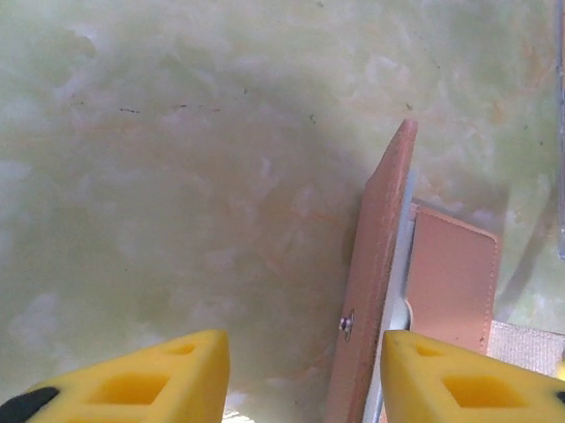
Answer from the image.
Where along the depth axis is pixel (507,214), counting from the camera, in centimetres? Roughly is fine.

About 21 centimetres.

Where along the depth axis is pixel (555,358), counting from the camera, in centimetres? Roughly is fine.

About 18 centimetres.

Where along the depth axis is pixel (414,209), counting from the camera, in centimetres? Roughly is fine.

About 18 centimetres.

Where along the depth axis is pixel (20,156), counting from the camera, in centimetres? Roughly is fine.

About 12 centimetres.

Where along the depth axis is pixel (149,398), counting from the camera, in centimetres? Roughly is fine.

About 7 centimetres.

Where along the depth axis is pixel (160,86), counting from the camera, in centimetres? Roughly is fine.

About 13 centimetres.

